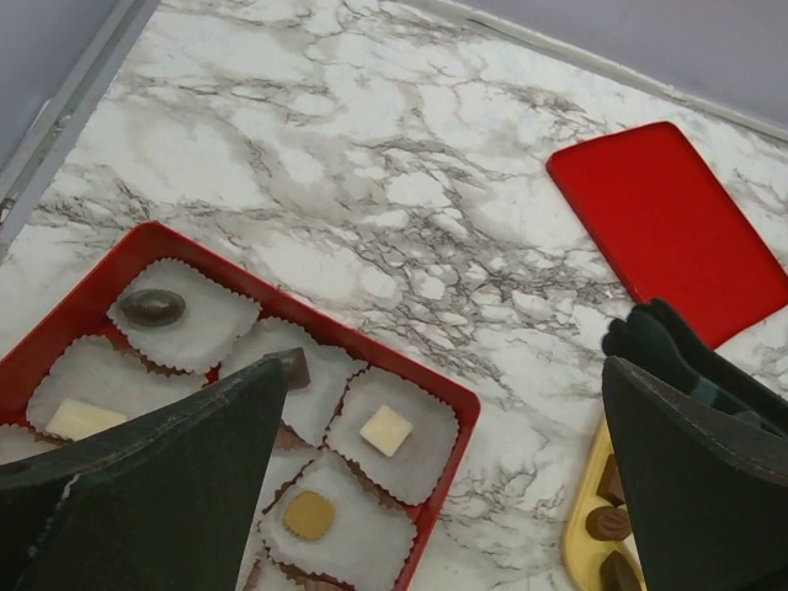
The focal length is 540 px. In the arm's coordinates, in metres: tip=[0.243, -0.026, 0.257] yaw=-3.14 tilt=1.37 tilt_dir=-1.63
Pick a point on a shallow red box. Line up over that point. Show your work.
Shallow red box: pixel (15, 369)
Going straight down, the gripper lands at: (345, 493)
Error right in the image: about -0.188 m
Error up in the image: about 0.051 m
Image right, in the arm's axes = (cos(yaw), sin(yaw)) = (cos(-3.14), sin(-3.14)) = (-1.000, -0.002)
Image up, in the arm's axes = (-sin(yaw), cos(yaw)) = (0.002, -1.000)
Move = error right * image right + error up * image up = -0.188 * (-1.000, -0.002) + 0.051 * (0.002, -1.000) = (0.188, -0.051) m
Target = tip + move = (0.243, -0.026) + (0.188, -0.051) = (0.431, -0.077) m
Length of the move = sqrt(0.188^2 + (-0.051)^2) = 0.195 m
Lined up before moving (within 0.02 m)? 0.195 >= 0.02, so no
